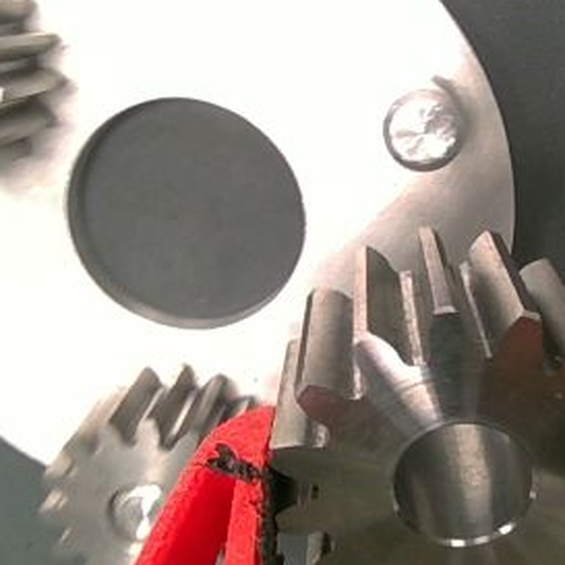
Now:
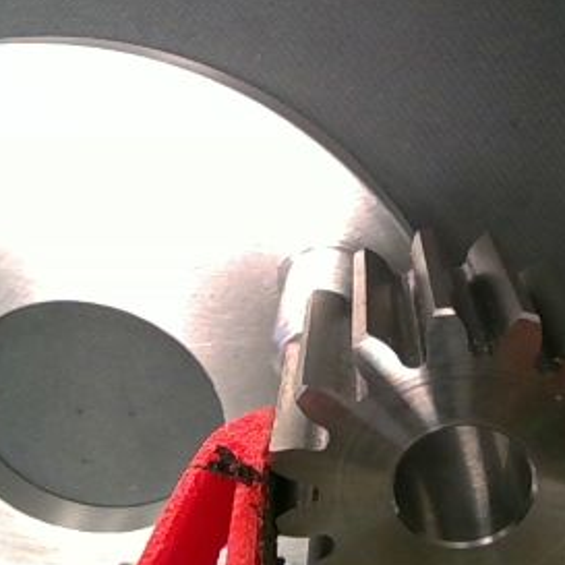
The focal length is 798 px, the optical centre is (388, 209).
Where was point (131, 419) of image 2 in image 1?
[217, 229]
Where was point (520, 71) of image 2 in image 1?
out of view
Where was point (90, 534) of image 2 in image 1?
[160, 330]
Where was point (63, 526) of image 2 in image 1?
[138, 318]
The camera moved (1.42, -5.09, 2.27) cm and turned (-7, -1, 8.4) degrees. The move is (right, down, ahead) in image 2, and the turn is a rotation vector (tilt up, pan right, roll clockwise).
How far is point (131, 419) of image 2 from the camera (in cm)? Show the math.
Match in image 1: (217, 229)
Lens distortion: small
Corrected for the turn = (217, 229) rotated by (7, 1, -8.4) degrees = (229, 156)
Shift in y = 156 - 419 = -263 px
Pixels from centre = 156 - 209 = -53 px
Depth = (focal length × move down - pixels from centre × move ahead) / shift = (798 × (-5.09) - (-53) × 2.27) / (-263) = (-4061.82 - (-120.31)) / (-263) = -3941.51 / (-263) = 15.0 cm
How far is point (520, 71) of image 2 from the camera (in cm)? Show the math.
Match in image 1: out of view, so can't triangulate
Estimated depth ≈ 12.8 cm
